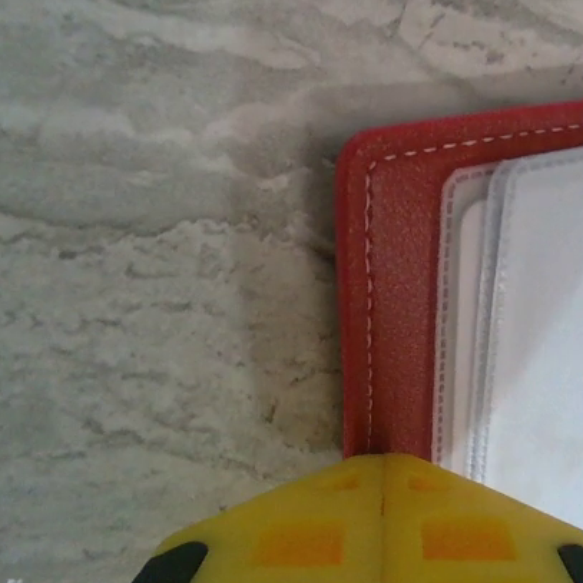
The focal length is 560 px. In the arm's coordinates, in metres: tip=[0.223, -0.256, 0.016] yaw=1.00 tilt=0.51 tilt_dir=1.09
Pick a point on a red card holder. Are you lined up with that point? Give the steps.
Red card holder: pixel (393, 168)
Going straight down, the gripper lands at: (368, 470)
Offset right in the image ≈ 0.001 m
Offset up in the image ≈ 0.053 m
Image right, in the arm's axes = (cos(yaw), sin(yaw)) = (cos(1.00), sin(1.00)) = (0.540, 0.841)
Image up, in the arm's axes = (-sin(yaw), cos(yaw)) = (-0.841, 0.540)
Move = offset right · image right + offset up · image up = 0.001 · (0.540, 0.841) + 0.053 · (-0.841, 0.540) = (-0.044, 0.029) m
Target = tip + move = (0.223, -0.256) + (-0.044, 0.029) = (0.179, -0.227) m
Distance to move = √((-0.044)² + 0.029²) = 0.053 m
Lined up (within 0.02 m)? 0.053 ≥ 0.02, so no
